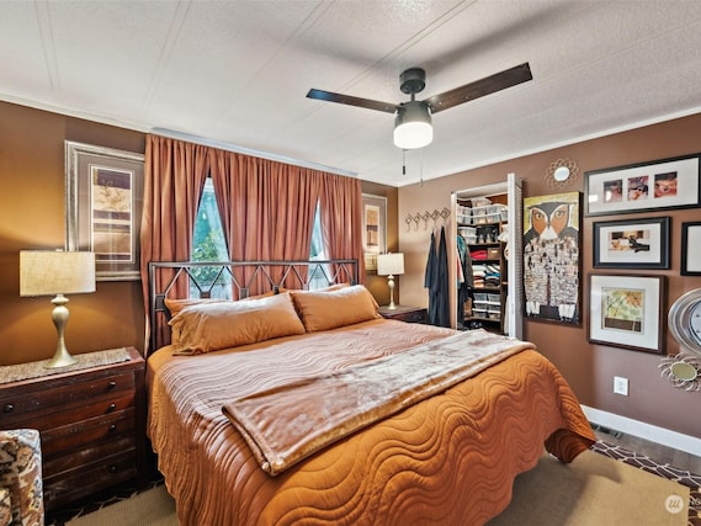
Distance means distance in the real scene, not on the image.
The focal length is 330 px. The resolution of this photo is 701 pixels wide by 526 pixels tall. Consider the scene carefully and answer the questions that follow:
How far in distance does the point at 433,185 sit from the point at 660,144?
7.02ft

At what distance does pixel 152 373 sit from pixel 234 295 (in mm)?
1002

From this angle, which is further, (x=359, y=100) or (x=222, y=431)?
(x=359, y=100)

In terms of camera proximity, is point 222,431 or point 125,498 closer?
point 222,431

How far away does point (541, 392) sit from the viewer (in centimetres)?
182

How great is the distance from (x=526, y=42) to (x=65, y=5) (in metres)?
2.04

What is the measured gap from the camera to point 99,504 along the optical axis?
194cm

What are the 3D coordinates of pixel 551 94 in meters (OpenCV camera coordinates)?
(1.30, -1.09, 2.07)

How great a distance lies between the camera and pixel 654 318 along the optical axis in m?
2.45

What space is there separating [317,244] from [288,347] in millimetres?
1698

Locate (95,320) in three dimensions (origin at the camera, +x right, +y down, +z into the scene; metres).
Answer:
(-1.82, 0.41, 2.41)

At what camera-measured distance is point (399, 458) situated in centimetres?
108

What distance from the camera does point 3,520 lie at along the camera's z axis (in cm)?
126

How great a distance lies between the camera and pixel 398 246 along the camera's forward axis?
4.52m

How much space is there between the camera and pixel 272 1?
1.35 meters

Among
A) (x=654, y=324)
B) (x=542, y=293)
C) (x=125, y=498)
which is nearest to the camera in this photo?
(x=125, y=498)

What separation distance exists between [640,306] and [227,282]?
3.46 m

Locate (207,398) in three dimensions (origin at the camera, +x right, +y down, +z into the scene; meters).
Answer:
(-0.63, 0.60, 1.46)

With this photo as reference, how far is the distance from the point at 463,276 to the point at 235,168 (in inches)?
108

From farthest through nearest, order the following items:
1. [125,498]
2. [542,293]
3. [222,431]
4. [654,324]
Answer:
[542,293] → [654,324] → [125,498] → [222,431]

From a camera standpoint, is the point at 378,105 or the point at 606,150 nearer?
the point at 378,105

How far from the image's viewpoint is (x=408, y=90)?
1.86 meters

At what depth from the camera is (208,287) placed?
295 centimetres
